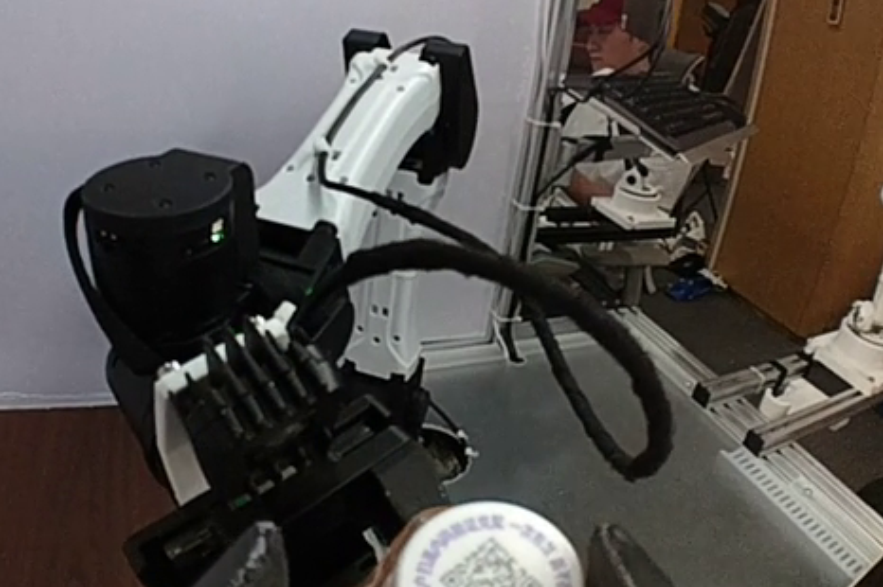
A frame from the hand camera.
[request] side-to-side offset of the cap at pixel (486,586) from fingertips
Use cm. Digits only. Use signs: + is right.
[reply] 0.7
